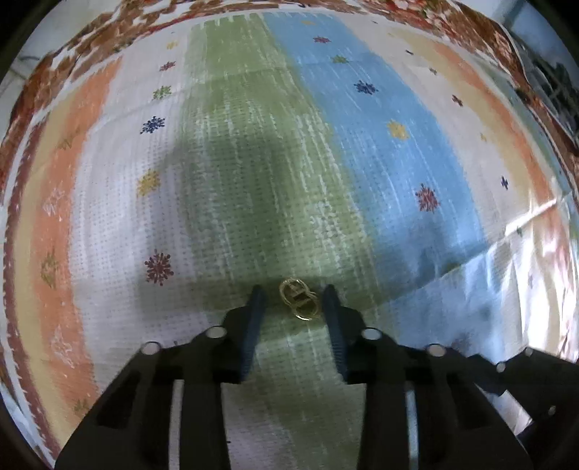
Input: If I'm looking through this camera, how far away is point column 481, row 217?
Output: ~14.3 cm
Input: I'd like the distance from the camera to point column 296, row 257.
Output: ~12.6 cm
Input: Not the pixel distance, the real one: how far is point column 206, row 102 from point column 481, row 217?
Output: ~25.6 cm
